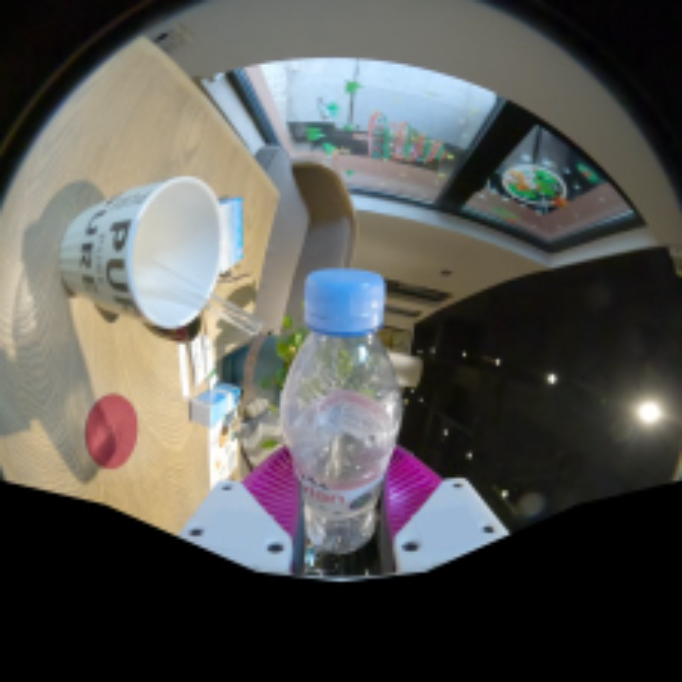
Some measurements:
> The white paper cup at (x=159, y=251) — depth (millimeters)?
About 152 mm.
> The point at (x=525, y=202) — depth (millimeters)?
About 1079 mm.
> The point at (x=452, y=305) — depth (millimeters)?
About 4549 mm.
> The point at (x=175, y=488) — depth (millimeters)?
About 314 mm.
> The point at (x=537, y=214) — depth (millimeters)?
About 1135 mm.
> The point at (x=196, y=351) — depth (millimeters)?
About 357 mm.
